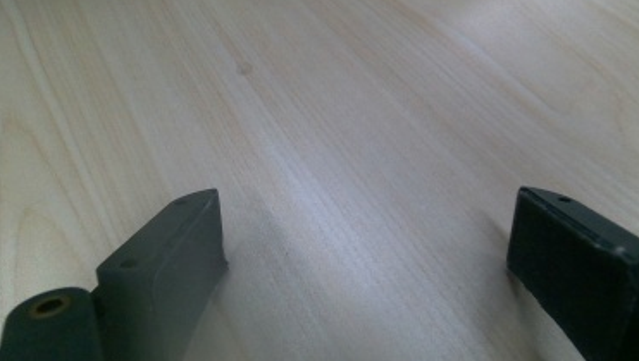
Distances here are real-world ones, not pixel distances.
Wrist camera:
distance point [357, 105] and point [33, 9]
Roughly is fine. 0.15 m
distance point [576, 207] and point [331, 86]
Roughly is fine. 0.09 m
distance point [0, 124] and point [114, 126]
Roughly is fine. 0.04 m
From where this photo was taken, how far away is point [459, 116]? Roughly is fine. 0.13 m
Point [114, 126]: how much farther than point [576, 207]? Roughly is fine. 0.06 m
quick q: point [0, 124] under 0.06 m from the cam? No
